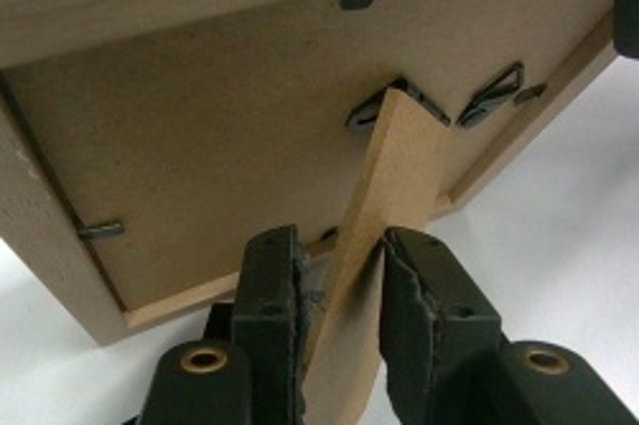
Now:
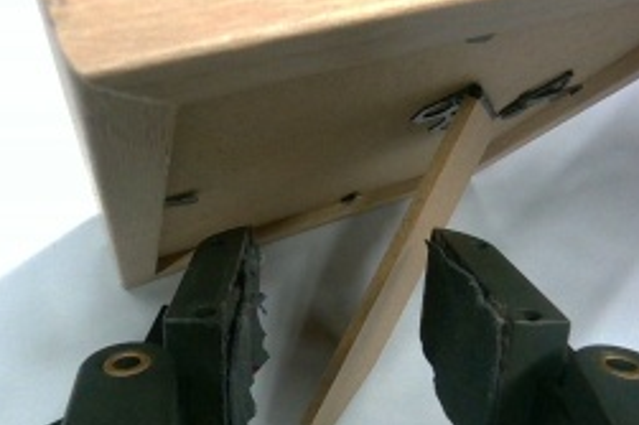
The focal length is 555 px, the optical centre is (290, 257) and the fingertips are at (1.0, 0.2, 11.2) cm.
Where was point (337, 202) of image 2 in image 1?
[317, 240]
